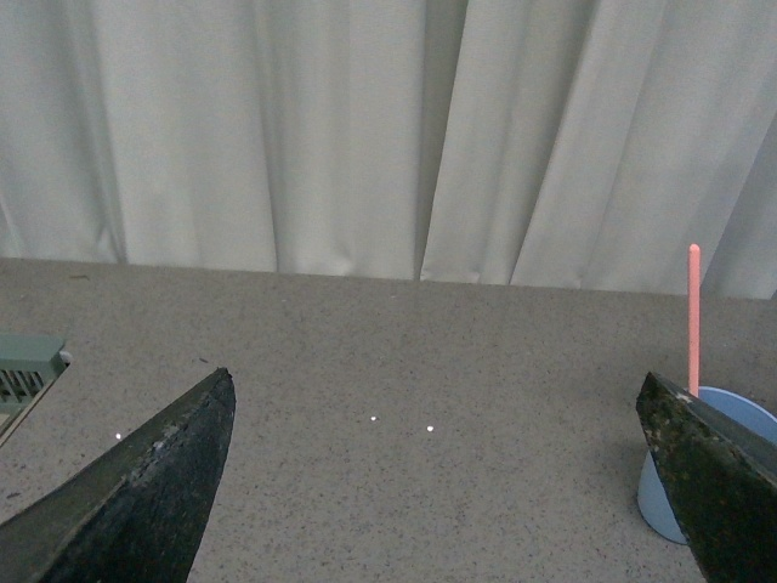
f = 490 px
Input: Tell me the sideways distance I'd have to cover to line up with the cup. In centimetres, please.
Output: right: 25.4 centimetres
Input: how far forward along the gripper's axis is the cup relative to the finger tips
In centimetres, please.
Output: about 18.2 centimetres
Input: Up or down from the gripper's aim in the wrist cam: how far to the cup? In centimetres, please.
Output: down: 18.1 centimetres
